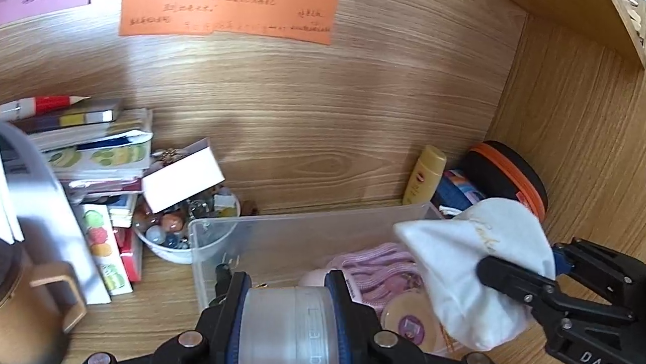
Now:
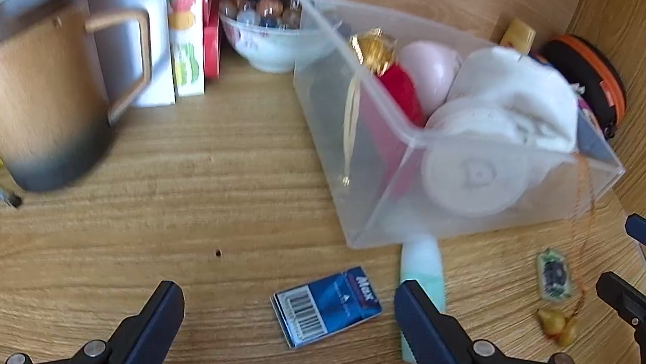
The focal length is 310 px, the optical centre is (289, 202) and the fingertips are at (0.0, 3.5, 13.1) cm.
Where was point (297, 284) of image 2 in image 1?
out of view
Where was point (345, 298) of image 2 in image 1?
out of view
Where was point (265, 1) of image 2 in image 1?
[167, 219]
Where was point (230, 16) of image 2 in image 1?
[141, 231]
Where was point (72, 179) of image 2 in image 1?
out of view
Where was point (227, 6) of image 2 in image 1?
[137, 221]
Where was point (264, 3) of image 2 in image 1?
[166, 220]
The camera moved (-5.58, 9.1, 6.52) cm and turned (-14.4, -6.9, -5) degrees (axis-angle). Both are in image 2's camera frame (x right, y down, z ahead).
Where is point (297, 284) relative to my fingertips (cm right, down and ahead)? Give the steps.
Same point in image 1: out of view, so can't triangulate
Depth by eye ≈ 14.6 cm
Right of the camera = (x - centre x) · depth / focal length = (297 - 289) · 14.6 / 310 = 0.4 cm
Down from the camera = (y - centre y) · depth / focal length = (284 - 202) · 14.6 / 310 = 3.9 cm
From the fingertips = (right, down, depth) - fingertips = (0.4, 3.9, 14.6) - (0.0, 3.5, 13.1) = (0.4, 0.4, 1.5) cm
Would the fingertips close on that exact spot? maybe
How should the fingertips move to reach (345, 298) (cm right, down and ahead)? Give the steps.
Same point in image 1: out of view, so can't triangulate
Depth by eye ≈ 13.6 cm
Right of the camera ≈ 2.6 cm
Down from the camera ≈ 4.4 cm
From the fingertips = (right, down, depth) - fingertips = (2.6, 4.4, 13.6) - (0.0, 3.5, 13.1) = (2.6, 0.9, 0.5) cm
Would the fingertips close on that exact spot? maybe
